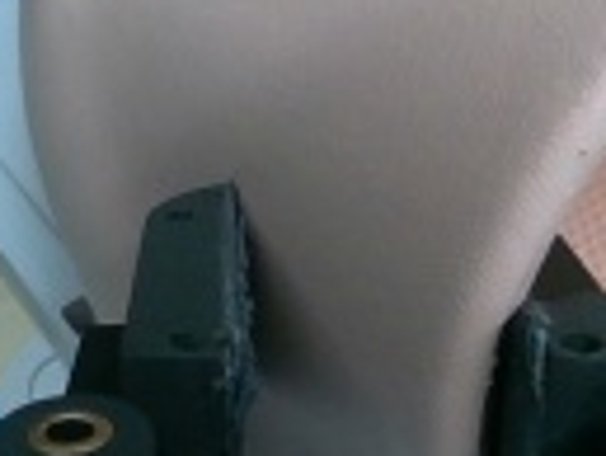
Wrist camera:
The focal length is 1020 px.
What is the depth separation between the spot at pixel 335,242 and the spot at pixel 11,39, the farther of the two?
[1] 27 mm [2] 195 mm [3] 52 mm [4] 101 mm
=> [4]
What's the depth to the spot at pixel 443,359?
[1] 769 mm [2] 368 mm [3] 84 mm [4] 176 mm
=> [3]
Work out how far the spot at pixel 580,364 is from the camera's viewpoint.
[1] 107 mm [2] 153 mm [3] 217 mm [4] 76 mm
=> [4]
distance camera the spot at pixel 500,101
[1] 83 mm [2] 125 mm
=> [1]
Please verify whether the lens is less than 44 mm from the spot at pixel 91,448.
[1] Yes [2] No
=> [2]
How far would I have to move to get from the spot at pixel 500,101 to the spot at pixel 312,298 in a straight line?
[1] 56 mm [2] 265 mm [3] 122 mm [4] 26 mm
=> [4]
Between the spot at pixel 580,364 and the spot at pixel 443,359, what's the distance?
=> 12 mm.
